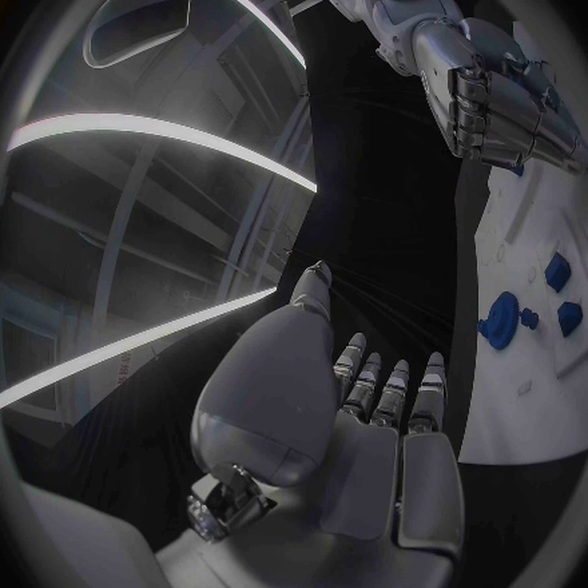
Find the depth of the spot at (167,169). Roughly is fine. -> About 1.8 meters.
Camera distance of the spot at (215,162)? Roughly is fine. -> About 2.2 meters.
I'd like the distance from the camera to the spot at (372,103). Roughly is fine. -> About 0.9 meters.
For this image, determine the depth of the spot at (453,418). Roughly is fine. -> About 0.2 meters.
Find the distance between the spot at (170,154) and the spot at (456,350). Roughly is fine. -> About 2.8 meters.
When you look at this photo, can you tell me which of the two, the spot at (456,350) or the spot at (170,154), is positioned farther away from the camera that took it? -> The spot at (170,154).
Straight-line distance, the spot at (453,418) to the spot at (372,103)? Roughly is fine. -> About 1.4 meters.
